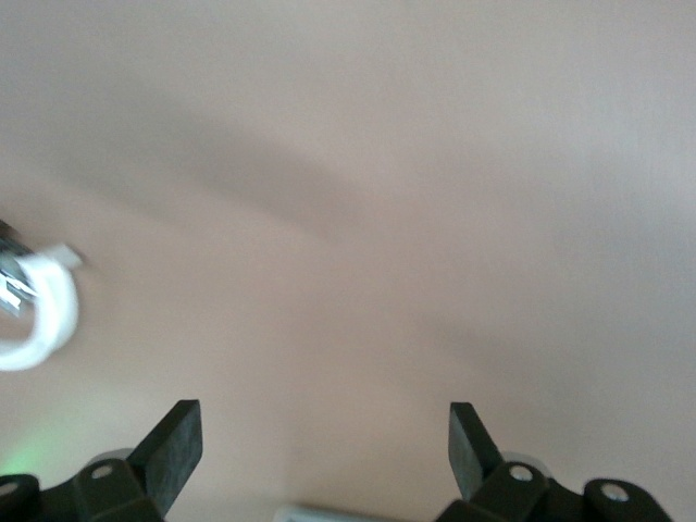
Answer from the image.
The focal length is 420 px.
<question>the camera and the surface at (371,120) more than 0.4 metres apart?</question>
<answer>No</answer>
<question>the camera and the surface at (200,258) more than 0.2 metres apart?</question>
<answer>Yes</answer>
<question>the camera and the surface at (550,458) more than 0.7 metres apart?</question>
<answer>No</answer>
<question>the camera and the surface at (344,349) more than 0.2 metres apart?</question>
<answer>Yes</answer>
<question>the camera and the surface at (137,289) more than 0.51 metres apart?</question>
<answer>No</answer>
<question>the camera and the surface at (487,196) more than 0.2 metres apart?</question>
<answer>Yes</answer>
